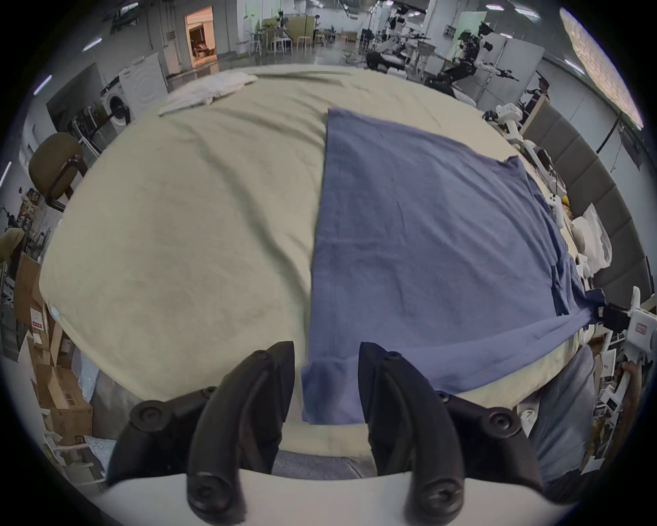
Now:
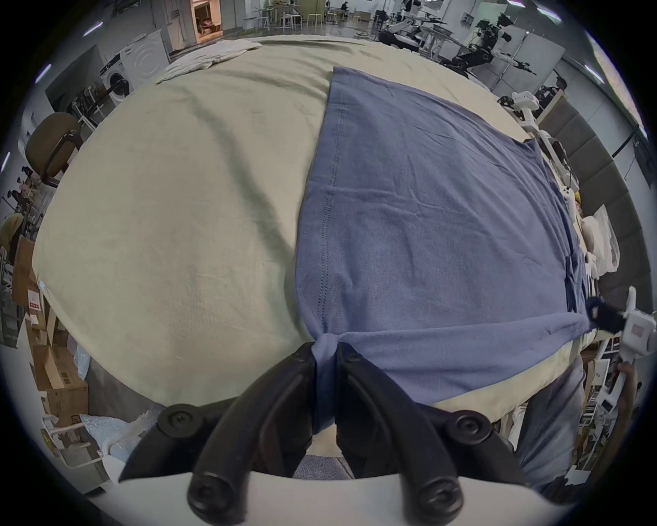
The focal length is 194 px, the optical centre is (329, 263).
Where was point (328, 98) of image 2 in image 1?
[326, 146]
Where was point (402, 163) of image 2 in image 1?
[393, 211]
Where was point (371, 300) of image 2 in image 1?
[371, 330]
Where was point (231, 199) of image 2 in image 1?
[252, 252]
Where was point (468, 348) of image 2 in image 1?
[453, 361]
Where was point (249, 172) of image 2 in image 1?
[265, 226]
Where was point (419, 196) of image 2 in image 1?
[407, 240]
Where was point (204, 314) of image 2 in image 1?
[239, 348]
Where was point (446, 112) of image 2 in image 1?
[432, 145]
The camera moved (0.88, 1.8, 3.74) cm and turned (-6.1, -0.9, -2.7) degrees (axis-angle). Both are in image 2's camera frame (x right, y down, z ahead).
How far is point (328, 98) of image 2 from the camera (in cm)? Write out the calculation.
Match in image 1: (326, 146)
Lens distortion: too large to triangulate
Depth by eye ≈ 19.0 cm
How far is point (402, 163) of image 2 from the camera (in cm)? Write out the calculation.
Match in image 1: (393, 211)
Lens distortion: too large to triangulate
Depth by eye ≈ 16.1 cm
